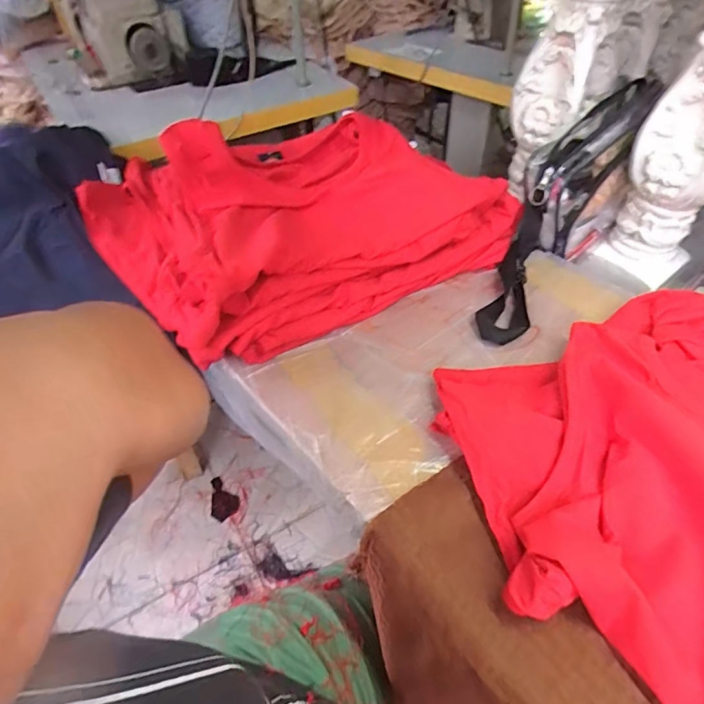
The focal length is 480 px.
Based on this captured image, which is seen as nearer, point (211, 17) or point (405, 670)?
point (405, 670)

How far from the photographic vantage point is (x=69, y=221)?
68.8 centimetres

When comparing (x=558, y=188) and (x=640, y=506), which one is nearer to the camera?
(x=640, y=506)

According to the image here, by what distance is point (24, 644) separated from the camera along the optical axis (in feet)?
0.349

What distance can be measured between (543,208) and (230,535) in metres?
0.938

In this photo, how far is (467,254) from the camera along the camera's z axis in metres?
0.692

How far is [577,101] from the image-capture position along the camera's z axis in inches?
27.05

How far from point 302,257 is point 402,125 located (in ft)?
3.820

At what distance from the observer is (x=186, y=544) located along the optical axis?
3.584ft

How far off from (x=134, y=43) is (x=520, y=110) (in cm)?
72.8

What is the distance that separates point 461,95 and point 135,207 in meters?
0.825

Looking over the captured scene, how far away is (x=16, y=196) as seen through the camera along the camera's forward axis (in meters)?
0.680

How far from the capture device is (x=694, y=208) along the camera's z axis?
653 mm

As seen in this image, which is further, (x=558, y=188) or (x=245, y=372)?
(x=558, y=188)

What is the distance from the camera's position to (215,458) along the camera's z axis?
1.236 meters

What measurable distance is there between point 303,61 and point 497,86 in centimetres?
45.1

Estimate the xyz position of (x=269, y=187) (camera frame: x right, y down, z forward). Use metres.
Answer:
(-0.116, -0.231, 0.673)

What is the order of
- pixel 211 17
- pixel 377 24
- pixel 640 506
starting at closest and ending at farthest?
pixel 640 506 < pixel 211 17 < pixel 377 24

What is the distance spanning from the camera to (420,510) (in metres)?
0.440

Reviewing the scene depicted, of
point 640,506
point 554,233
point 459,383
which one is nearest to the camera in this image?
point 640,506

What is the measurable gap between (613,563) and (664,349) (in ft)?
0.884

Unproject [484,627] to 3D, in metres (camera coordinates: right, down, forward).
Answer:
(0.104, 0.218, 0.378)

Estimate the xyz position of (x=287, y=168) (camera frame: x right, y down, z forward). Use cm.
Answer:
(-9.7, -27.7, 72.3)
